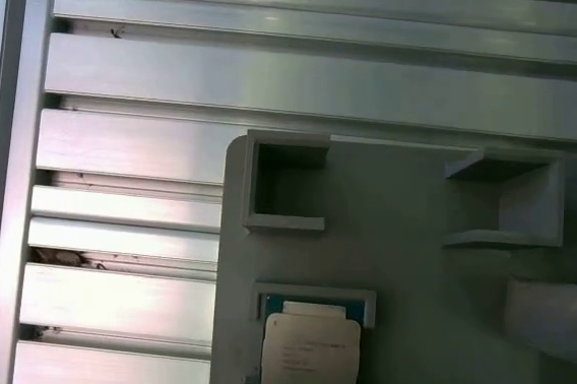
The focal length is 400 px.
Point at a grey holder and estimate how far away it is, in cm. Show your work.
Position in the image: (277, 154)
Endpoints: (282, 230), (288, 133)
Apparent size = sqrt((288 - 282)^2 + (230 - 133)^2) = 97 px
Actual size ≈ 4.0 cm
Distance from the camera = focal length * actual size / apparent size = 400 * 4.0 / 97 = 16.5 cm
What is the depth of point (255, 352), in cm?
19.1
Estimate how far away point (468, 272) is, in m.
0.194
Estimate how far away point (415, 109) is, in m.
0.202
